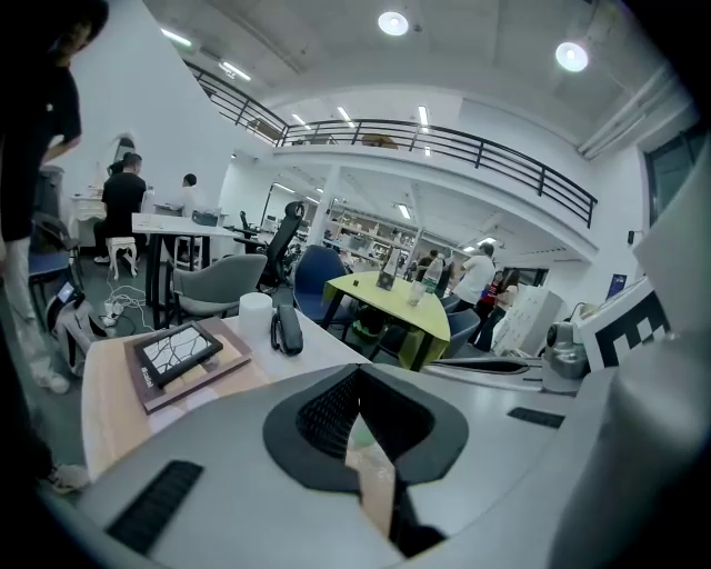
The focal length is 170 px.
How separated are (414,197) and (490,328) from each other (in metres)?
3.230

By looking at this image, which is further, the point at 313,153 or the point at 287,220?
the point at 313,153

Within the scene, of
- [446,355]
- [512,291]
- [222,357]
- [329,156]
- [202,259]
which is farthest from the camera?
[329,156]

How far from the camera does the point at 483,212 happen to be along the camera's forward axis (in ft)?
9.722

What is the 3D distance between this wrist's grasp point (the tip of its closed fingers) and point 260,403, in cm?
7.2

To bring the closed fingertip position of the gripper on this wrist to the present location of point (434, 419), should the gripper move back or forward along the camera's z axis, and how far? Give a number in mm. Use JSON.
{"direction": "back", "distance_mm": 61}

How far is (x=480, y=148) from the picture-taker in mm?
2132

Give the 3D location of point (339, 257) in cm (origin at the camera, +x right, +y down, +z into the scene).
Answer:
(-14.8, -22.0, 140.2)

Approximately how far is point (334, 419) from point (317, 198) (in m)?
5.707

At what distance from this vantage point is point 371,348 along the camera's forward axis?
1.575 meters

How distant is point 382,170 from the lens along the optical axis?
273.7cm

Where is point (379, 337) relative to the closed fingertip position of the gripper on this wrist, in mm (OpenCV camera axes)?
(226, 510, 1581)

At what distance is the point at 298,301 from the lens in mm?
1123

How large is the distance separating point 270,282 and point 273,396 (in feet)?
5.068

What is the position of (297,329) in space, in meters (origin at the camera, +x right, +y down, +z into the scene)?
(-0.157, 0.122, 0.418)

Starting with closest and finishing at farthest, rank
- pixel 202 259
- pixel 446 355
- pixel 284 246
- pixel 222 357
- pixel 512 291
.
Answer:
pixel 222 357, pixel 446 355, pixel 202 259, pixel 284 246, pixel 512 291

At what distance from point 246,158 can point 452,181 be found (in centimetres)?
506.3

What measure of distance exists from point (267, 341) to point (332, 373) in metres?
0.386

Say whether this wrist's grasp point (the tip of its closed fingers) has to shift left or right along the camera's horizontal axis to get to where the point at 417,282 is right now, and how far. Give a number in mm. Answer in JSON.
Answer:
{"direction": "right", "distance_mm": 308}

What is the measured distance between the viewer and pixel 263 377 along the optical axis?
0.295 metres

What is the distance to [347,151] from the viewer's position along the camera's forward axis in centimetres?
285.7

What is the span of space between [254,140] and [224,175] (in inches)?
89.42

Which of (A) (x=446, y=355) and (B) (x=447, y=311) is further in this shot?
(B) (x=447, y=311)

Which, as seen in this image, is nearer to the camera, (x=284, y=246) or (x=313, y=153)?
(x=284, y=246)

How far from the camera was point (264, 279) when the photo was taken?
1.370 meters

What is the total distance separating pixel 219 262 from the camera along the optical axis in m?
0.539

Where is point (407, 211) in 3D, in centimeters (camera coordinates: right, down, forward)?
(144.5, -206.3, 451.2)
